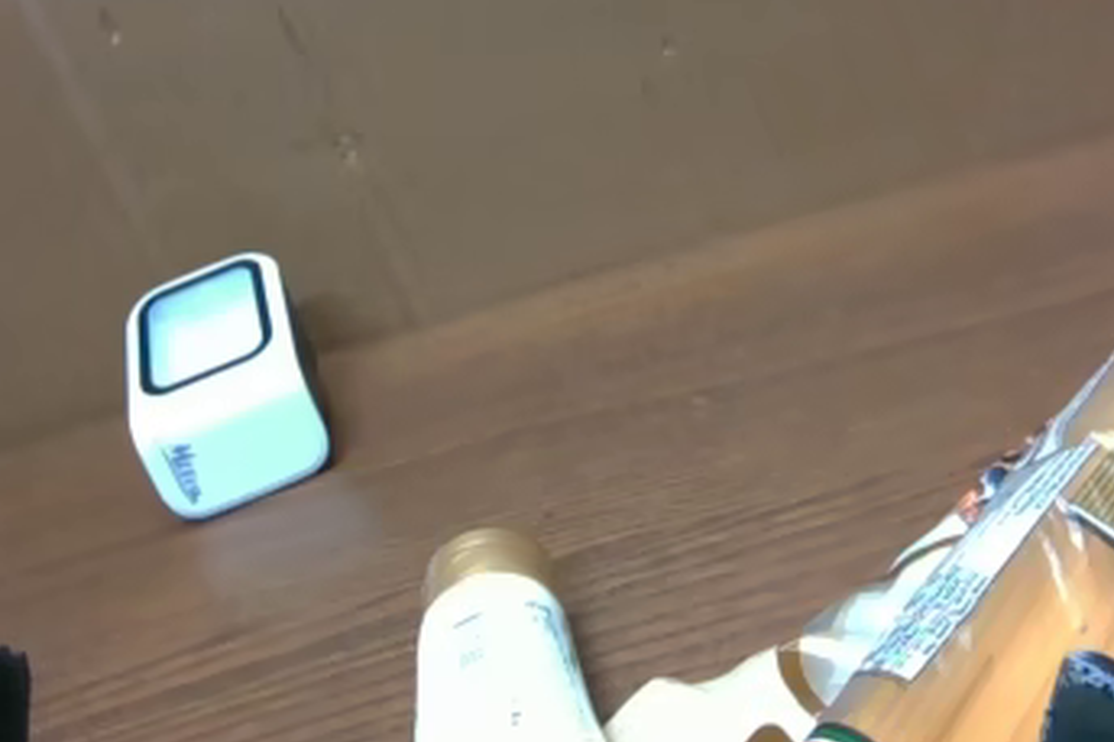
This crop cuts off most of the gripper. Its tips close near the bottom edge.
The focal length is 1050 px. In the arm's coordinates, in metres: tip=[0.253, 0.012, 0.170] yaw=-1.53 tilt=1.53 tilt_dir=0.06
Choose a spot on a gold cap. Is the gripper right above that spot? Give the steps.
Gold cap: pixel (487, 562)
Going straight down, the gripper lands: below the picture
Offset right in the picture ≈ -0.066 m
Offset up in the picture ≈ 0.206 m
Picture right, in the arm's axes = (cos(yaw), sin(yaw)) = (cos(-1.53), sin(-1.53)) = (0.041, -0.999)
Picture up, in the arm's axes = (-sin(yaw), cos(yaw)) = (0.999, 0.041)
Move = offset right × picture right + offset up × picture up = -0.066 × (0.041, -0.999) + 0.206 × (0.999, 0.041) = (0.203, 0.074) m
Goal = tip + move = (0.253, 0.012) + (0.203, 0.074) = (0.456, 0.086) m
Distance to move = √(0.203² + 0.074²) = 0.216 m
Lined up (within 0.02 m)? 0.216 ≥ 0.02, so no
